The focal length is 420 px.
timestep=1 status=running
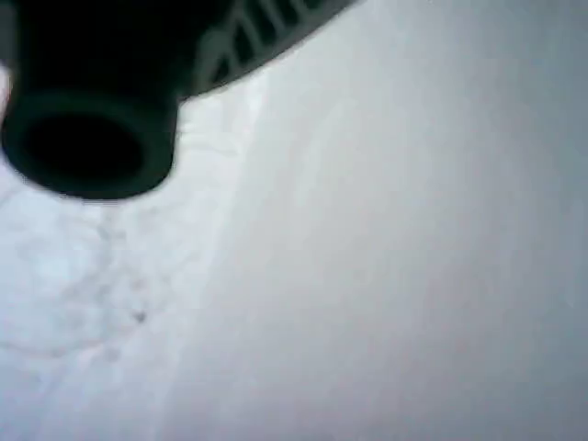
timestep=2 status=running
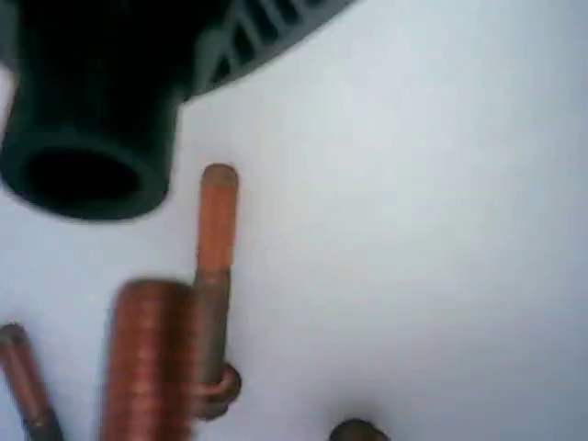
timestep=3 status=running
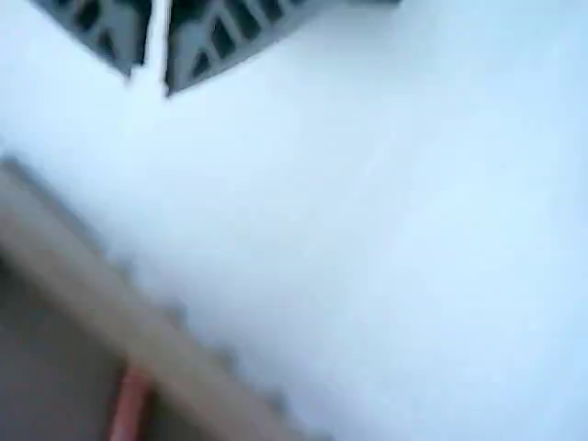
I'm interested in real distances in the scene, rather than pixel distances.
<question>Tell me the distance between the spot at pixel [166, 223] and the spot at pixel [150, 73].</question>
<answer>8.8 cm</answer>
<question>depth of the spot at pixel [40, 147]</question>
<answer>23.2 cm</answer>
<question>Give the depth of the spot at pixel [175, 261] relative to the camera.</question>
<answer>23.5 cm</answer>
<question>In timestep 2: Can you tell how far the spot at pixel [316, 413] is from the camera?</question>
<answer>20.0 cm</answer>
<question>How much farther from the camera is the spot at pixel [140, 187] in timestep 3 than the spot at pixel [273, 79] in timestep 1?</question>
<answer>3.3 cm</answer>
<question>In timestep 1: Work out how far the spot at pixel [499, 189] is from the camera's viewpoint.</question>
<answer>22.3 cm</answer>
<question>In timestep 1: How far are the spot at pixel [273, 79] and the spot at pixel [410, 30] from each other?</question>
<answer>6.8 cm</answer>
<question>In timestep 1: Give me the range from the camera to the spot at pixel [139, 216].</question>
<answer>22.5 cm</answer>
